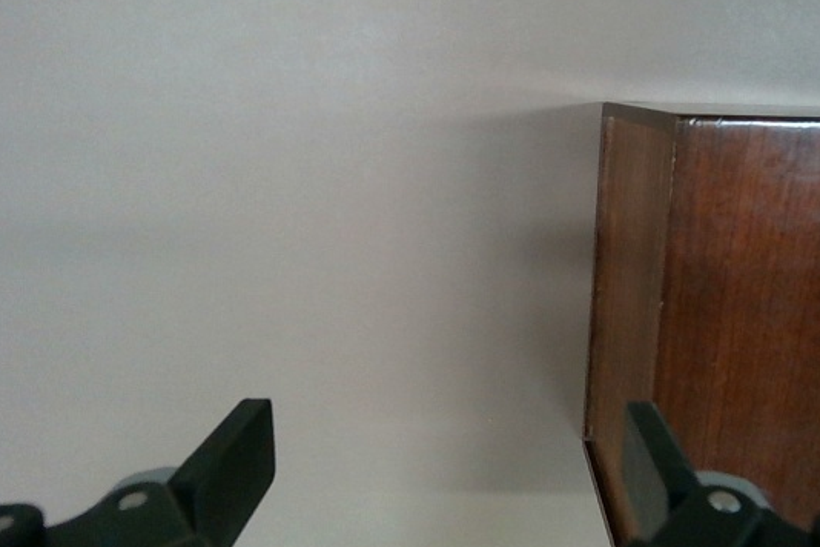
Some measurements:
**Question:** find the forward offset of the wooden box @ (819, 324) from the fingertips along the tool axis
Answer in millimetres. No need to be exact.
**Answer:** 196 mm.

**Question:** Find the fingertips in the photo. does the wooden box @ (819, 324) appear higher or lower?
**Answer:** Higher.

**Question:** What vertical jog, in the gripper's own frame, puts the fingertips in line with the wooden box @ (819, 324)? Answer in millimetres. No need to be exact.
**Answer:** Down: 27 mm.

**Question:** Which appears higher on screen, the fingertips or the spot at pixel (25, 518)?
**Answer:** The fingertips.

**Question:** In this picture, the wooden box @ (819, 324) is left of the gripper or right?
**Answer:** Right.

